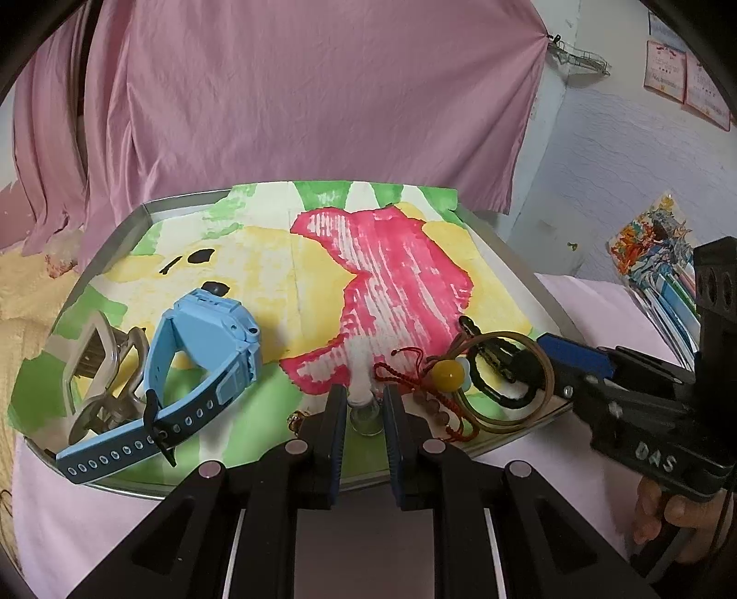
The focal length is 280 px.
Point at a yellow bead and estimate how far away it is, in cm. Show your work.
Pixel: (447, 373)
Opposite edges: (428, 378), (464, 375)
Span in the image = sqrt((464 - 428)^2 + (378 - 375)^2) = 36 px
True span: about 1.9 cm
Depth = focal length * true span / span in the image = 280 * 1.9 / 36 = 14.8 cm
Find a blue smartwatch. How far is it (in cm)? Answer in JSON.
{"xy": [202, 349], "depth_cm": 12.1}
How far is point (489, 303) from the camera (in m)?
0.22
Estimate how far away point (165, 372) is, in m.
0.10
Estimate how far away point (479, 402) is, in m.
0.15
